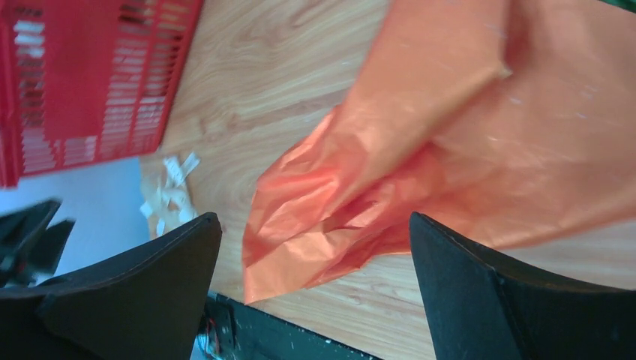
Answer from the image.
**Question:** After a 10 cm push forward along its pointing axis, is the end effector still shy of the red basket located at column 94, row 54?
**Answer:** Yes.

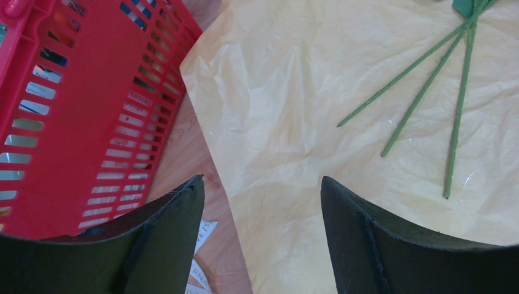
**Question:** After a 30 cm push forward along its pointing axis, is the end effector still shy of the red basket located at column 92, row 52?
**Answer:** No.

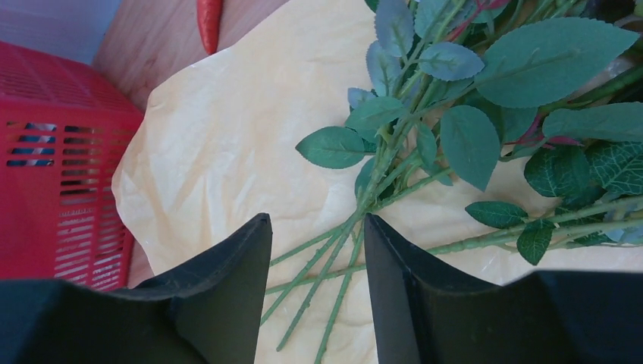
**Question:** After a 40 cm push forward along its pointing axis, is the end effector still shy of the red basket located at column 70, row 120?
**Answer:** No.

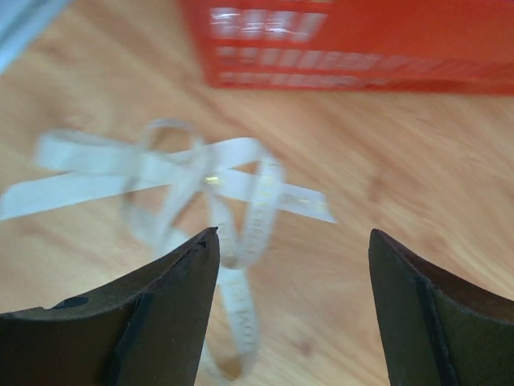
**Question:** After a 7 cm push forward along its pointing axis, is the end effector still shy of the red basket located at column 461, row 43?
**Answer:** Yes.

